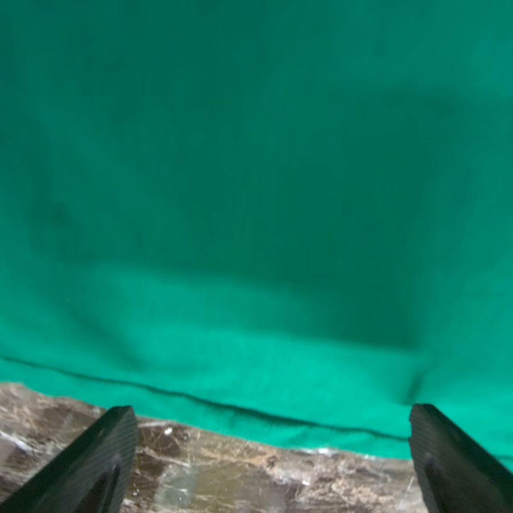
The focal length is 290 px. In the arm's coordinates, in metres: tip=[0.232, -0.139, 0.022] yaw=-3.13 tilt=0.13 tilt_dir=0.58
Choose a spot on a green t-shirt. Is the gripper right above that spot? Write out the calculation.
Green t-shirt: at (262, 177)
Going straight down, the gripper lands at: (274, 385)
Gap right in the picture ≈ -0.003 m
Gap up in the picture ≈ 0.073 m
Picture right, in the arm's axes = (cos(yaw), sin(yaw)) = (cos(-3.13), sin(-3.13)) = (-1.000, -0.012)
Picture up, in the arm's axes = (-sin(yaw), cos(yaw)) = (0.012, -1.000)
Move = gap right × picture right + gap up × picture up = -0.003 × (-1.000, -0.012) + 0.073 × (0.012, -1.000) = (0.004, -0.073) m
Goal = tip + move = (0.232, -0.139) + (0.004, -0.073) = (0.236, -0.212) m
Distance to move = √(0.004² + (-0.073)²) = 0.073 m
Lined up (within 0.02 m)? 0.073 ≥ 0.02, so no
